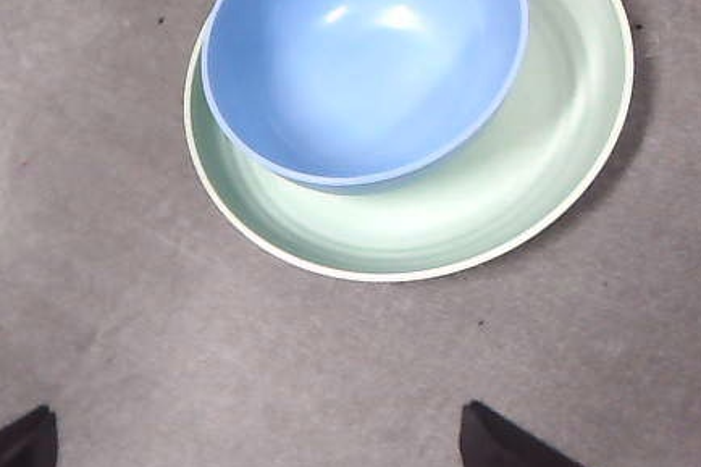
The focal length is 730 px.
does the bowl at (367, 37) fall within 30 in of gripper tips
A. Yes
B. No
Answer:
A
